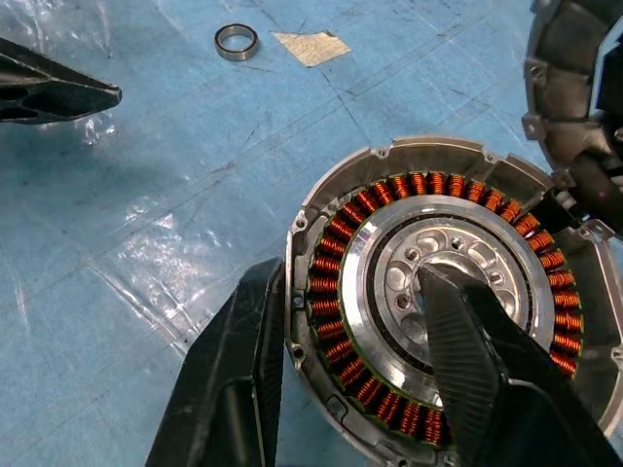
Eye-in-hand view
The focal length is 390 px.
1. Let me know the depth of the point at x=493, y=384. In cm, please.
6.2
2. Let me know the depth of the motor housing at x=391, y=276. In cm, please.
10.2
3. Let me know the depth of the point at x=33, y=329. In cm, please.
12.4
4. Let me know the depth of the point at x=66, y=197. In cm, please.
14.4
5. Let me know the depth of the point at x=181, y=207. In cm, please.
14.5
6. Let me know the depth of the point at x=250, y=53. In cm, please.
17.6
